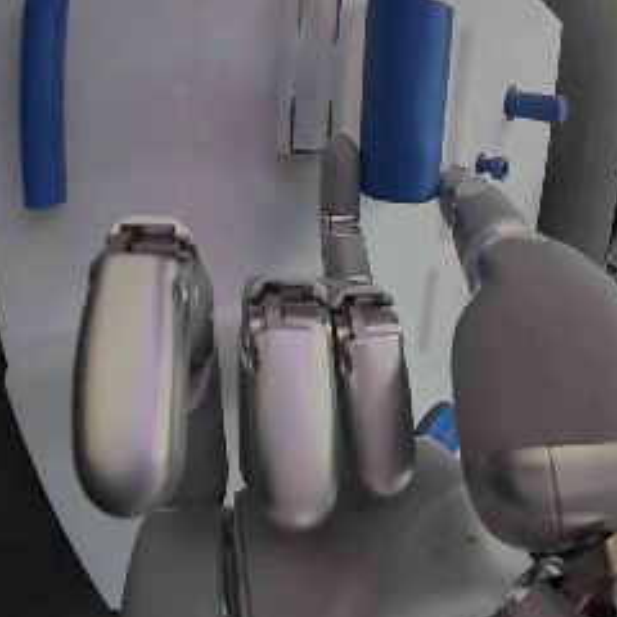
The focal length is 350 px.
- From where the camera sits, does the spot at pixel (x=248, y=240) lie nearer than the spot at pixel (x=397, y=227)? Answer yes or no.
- yes
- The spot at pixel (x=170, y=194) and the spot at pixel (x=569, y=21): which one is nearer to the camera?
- the spot at pixel (x=170, y=194)
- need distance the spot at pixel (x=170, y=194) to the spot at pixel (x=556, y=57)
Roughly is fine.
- around 32cm
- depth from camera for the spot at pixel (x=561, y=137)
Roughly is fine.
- around 27cm
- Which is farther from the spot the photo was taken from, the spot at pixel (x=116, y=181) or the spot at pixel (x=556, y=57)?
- the spot at pixel (x=556, y=57)
